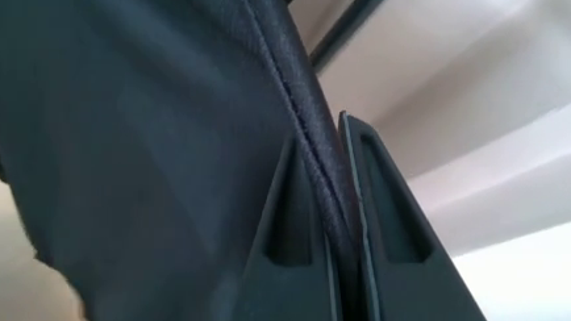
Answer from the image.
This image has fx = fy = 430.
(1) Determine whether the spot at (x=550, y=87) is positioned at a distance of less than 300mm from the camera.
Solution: No
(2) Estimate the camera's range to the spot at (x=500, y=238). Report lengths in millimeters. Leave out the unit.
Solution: 639
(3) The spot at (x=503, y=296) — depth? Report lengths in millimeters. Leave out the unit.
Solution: 672
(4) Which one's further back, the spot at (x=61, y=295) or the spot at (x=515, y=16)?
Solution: spot at (x=61, y=295)
